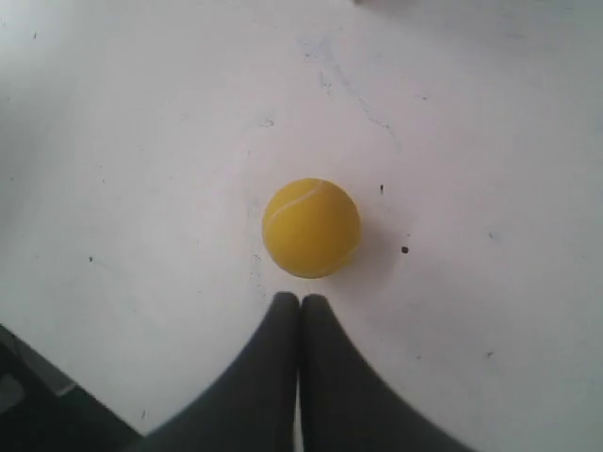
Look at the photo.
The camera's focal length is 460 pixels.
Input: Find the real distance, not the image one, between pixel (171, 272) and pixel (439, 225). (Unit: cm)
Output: 18.8
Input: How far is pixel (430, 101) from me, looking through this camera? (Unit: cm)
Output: 31.3
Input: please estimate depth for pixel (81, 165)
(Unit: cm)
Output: 37.4
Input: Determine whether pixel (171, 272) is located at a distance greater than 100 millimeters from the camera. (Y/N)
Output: Y
